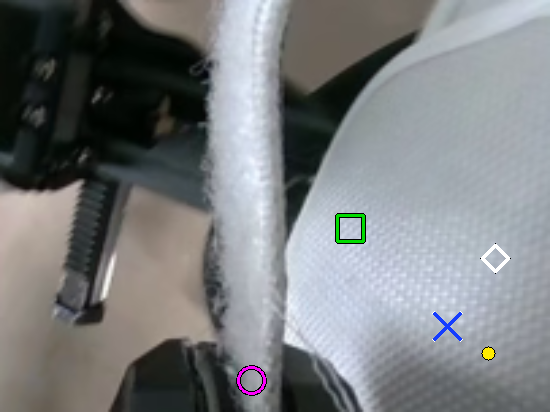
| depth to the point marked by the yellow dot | 9.5 cm. |
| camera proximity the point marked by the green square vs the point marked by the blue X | The point marked by the blue X. |
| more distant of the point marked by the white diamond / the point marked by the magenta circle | The point marked by the white diamond. |
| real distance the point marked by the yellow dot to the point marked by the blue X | 0.7 cm. |
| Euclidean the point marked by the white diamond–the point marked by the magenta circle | 4.4 cm. |
